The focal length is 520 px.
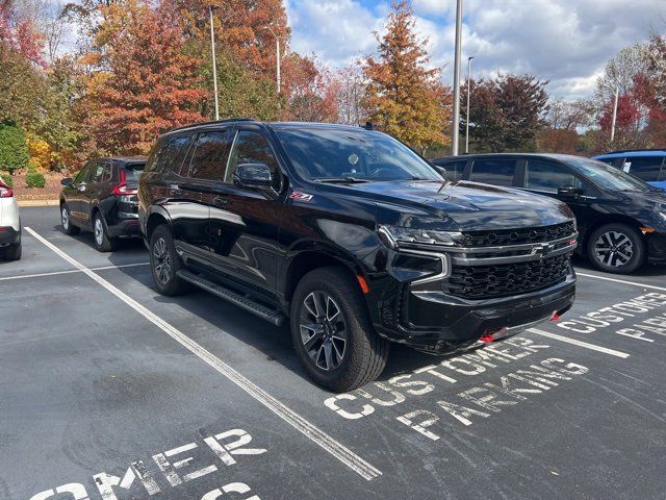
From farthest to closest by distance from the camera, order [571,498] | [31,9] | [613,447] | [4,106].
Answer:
1. [31,9]
2. [4,106]
3. [613,447]
4. [571,498]

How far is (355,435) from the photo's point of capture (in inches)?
124

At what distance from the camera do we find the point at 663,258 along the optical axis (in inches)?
288

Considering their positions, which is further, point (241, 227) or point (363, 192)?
point (241, 227)

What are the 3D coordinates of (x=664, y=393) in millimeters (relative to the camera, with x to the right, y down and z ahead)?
(2377, 1026, 3719)

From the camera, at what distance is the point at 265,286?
4.33 meters

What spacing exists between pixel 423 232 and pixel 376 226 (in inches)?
12.0

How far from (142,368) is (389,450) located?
7.25 feet

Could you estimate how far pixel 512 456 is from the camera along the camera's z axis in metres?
2.92

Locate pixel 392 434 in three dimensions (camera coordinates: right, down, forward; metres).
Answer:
(0.37, 1.13, 3.16)

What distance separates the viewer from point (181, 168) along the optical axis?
19.0ft

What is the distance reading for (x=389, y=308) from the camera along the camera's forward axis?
320 centimetres

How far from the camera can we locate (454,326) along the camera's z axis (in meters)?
3.17

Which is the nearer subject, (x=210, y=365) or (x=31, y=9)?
(x=210, y=365)

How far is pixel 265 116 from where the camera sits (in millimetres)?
26859

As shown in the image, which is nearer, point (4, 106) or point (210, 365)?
point (210, 365)

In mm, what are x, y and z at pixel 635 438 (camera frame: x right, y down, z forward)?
(1817, 1129, 3117)

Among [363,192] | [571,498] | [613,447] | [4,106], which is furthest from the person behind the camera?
[4,106]

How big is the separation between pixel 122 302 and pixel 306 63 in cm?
3800

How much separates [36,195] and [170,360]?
1873 cm

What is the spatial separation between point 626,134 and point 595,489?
1164 inches

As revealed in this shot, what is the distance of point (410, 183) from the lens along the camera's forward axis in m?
4.24

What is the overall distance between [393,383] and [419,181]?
1.70 m
